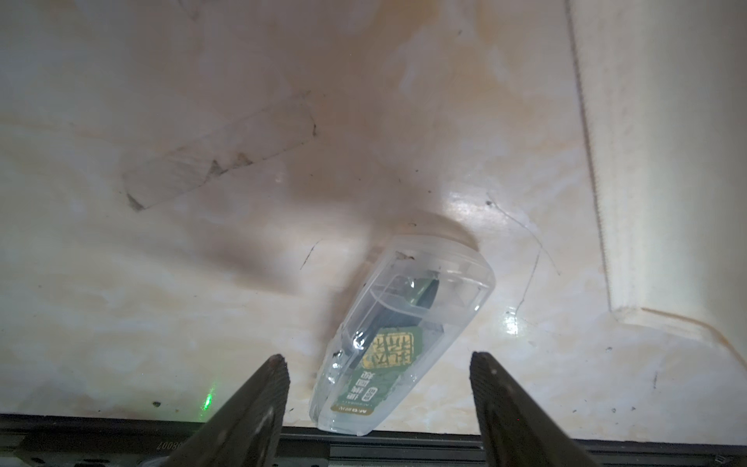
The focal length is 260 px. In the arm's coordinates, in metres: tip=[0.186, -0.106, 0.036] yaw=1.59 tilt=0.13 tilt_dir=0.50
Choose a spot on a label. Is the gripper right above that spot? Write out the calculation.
Label: at (395, 347)
Going straight down, the gripper lands at: (374, 341)
Offset right in the image ≈ 0.008 m
Offset up in the image ≈ -0.004 m
Image right, in the arm's axes = (cos(yaw), sin(yaw)) = (cos(1.59), sin(1.59)) = (-0.019, 1.000)
Image up, in the arm's axes = (-sin(yaw), cos(yaw)) = (-1.000, -0.019)
Move = offset right × image right + offset up × image up = 0.008 × (-0.019, 1.000) + (-0.004) × (-1.000, -0.019) = (0.004, 0.008) m
Target = tip + move = (0.186, -0.106) + (0.004, 0.008) = (0.190, -0.098) m
Length of the move = √(0.004² + 0.008²) = 0.009 m
Lined up (within 0.02 m)? 0.009 < 0.02, so yes
